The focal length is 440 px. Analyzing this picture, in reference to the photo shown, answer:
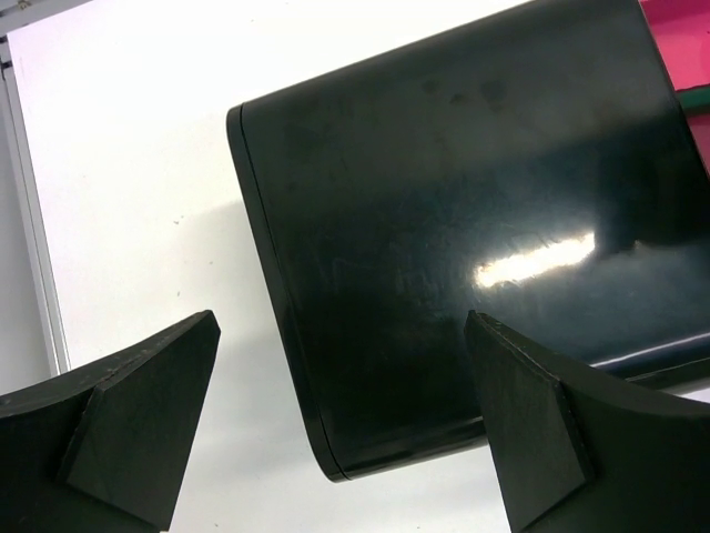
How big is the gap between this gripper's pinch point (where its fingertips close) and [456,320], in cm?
5.7

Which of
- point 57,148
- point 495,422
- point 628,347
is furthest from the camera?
point 57,148

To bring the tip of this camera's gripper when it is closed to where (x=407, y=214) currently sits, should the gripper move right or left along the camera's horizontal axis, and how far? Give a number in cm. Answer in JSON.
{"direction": "right", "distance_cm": 2.8}

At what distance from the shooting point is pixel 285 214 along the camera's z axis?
0.195 metres

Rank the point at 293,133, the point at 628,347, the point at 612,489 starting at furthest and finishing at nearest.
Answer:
1. the point at 293,133
2. the point at 628,347
3. the point at 612,489

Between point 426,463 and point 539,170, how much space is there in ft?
0.869

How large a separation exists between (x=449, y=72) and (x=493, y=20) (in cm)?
3.2

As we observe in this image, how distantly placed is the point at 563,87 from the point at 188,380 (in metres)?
0.184

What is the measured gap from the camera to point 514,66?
0.187m

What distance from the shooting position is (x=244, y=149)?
0.658 ft

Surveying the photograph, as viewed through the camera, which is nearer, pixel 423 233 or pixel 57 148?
pixel 423 233

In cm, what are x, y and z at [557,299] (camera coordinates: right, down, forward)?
(8.1, 1.3, 17.6)

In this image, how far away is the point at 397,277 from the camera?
0.186 meters

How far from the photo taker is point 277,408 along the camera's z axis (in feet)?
1.226

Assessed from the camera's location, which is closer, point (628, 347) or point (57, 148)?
point (628, 347)

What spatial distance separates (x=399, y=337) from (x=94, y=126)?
1.328 ft

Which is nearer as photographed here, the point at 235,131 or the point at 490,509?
the point at 235,131

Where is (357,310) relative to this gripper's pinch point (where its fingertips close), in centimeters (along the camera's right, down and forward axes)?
(0.6, 0.0, 3.8)

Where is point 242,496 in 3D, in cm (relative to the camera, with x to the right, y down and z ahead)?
(-10.1, 19.8, 37.2)

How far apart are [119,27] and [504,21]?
40.9 cm

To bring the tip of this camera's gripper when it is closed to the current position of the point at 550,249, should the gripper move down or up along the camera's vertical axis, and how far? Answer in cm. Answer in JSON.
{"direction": "up", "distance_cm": 2.6}

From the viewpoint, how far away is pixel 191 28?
0.419m

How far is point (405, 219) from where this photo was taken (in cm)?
18.7

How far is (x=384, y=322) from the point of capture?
0.185m

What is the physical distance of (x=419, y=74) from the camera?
0.634ft

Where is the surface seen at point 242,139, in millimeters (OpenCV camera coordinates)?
(-54, -59, 201)

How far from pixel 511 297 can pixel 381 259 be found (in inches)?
2.22
